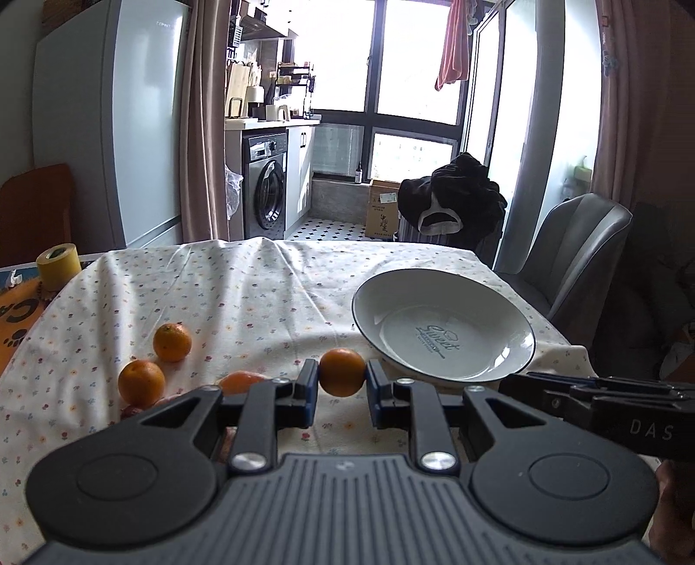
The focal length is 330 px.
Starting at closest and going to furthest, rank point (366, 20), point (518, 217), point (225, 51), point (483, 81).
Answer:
point (225, 51) < point (518, 217) < point (483, 81) < point (366, 20)

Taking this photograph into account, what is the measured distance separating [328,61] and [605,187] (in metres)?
2.476

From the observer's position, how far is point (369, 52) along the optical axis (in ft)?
7.324

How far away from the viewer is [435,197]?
1212mm

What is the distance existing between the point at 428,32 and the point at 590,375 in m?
2.850

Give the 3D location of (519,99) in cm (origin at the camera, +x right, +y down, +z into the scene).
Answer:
(92.0, -99.9, 129.0)

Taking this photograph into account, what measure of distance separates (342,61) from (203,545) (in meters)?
3.069

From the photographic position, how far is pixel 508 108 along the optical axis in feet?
4.724

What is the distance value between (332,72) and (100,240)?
245.8cm

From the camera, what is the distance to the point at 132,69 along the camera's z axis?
0.639 meters

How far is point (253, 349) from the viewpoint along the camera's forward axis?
312mm

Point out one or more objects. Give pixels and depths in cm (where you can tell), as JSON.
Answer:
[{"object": "yellow tape roll", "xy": [57, 266]}, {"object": "white plate", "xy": [434, 304], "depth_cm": 40.3}, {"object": "grey chair", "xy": [577, 252]}]

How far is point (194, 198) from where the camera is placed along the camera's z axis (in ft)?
3.700

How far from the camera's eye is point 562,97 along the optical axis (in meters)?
0.886

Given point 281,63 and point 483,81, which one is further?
point 281,63

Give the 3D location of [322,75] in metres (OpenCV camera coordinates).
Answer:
(-0.194, -1.913, 2.419)

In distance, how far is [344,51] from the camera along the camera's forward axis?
227.2cm
